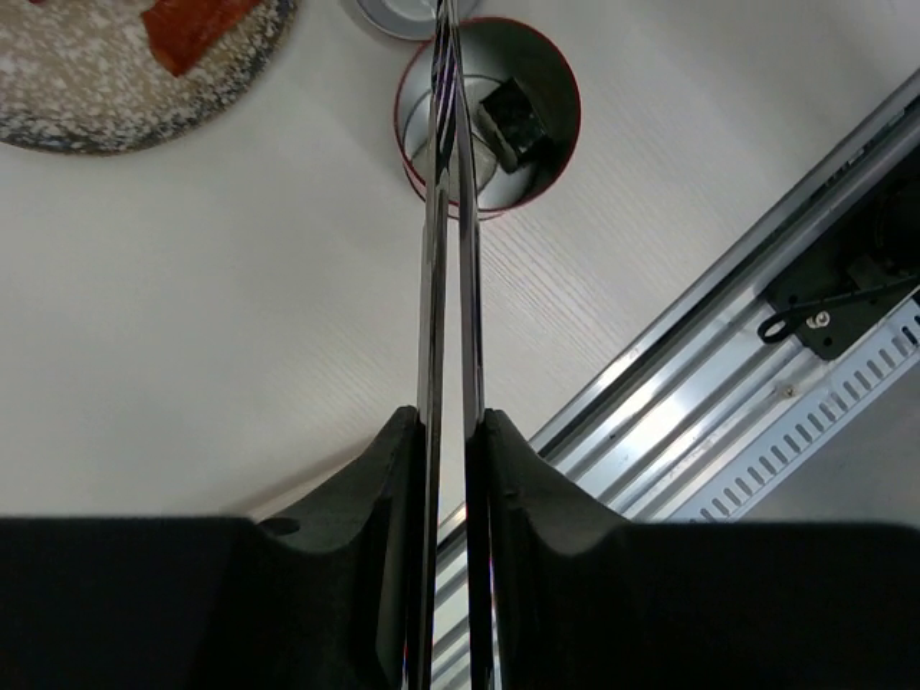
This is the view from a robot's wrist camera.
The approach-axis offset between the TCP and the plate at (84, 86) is 9.4 in.
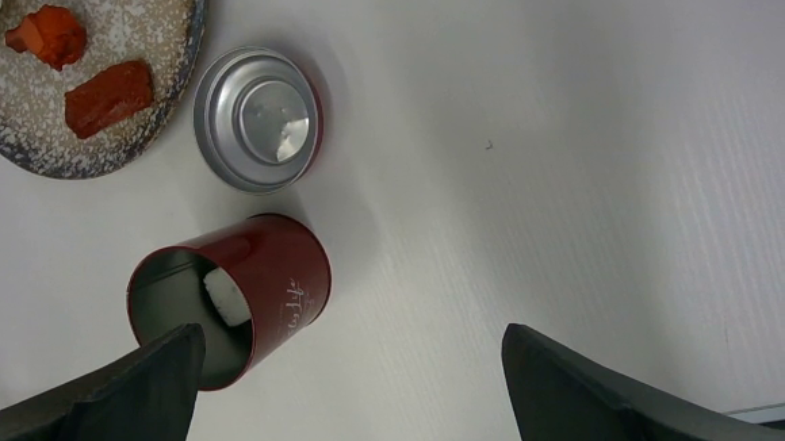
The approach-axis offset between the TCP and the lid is 8.5 in.
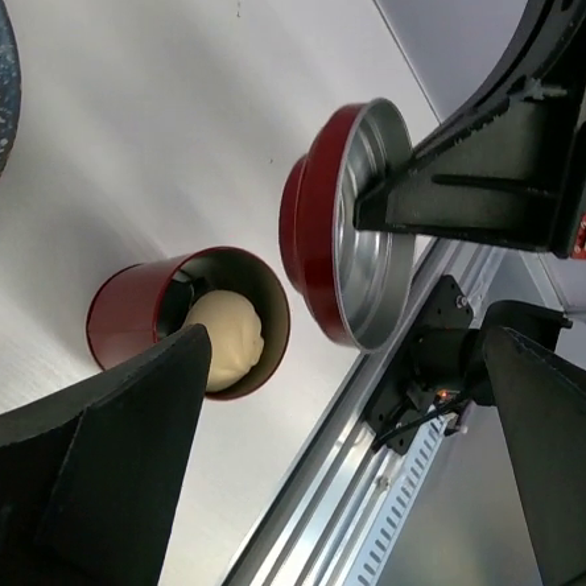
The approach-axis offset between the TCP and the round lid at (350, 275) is 2.0 in.
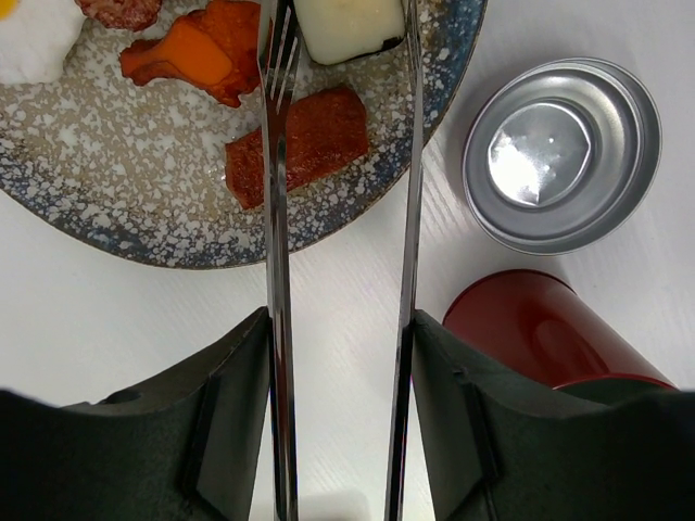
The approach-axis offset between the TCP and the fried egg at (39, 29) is 4.3 in.
